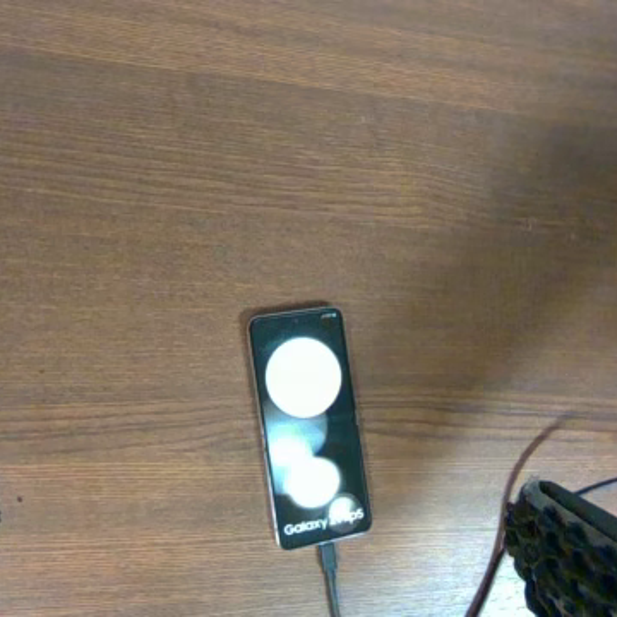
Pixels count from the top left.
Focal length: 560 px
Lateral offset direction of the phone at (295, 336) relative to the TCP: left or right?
right
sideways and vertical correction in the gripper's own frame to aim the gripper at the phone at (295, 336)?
2.2 cm right and 12.3 cm down
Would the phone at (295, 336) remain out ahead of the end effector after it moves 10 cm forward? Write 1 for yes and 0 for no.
1
